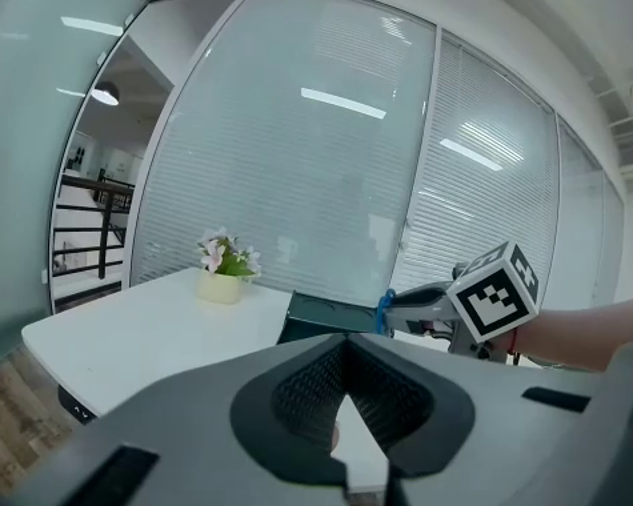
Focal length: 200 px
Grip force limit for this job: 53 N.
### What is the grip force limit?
The grip force limit is 53 N.

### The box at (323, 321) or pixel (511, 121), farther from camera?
Pixel (511, 121).

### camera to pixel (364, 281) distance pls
Roughly 30.6 in.

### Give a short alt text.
Gripper view of an office table

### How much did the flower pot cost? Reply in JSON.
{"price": null, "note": "can't tell from the photo"}

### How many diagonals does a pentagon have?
Five diagonals

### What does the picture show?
A wrist-camera view shows a gripper near a white table with a pot of flowers, a hand holding another device with a marker cube, and glass panels with blinds behind.

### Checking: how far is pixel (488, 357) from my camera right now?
Roughly 6.8 in.

